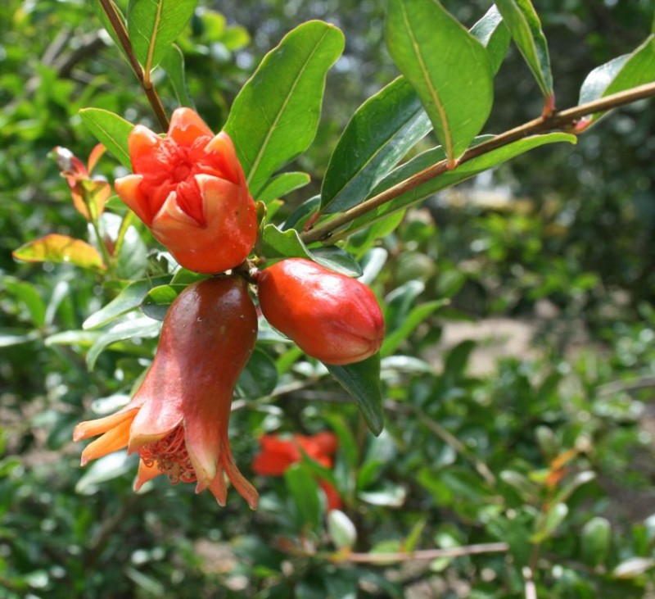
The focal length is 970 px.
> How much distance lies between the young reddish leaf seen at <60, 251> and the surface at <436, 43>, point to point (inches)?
approx. 4.6 inches
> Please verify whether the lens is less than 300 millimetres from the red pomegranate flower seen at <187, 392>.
yep
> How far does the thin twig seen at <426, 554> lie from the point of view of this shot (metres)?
approx. 0.336 metres
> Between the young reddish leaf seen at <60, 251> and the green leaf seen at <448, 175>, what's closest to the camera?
the green leaf
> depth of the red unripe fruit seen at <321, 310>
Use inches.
approx. 6.9 inches
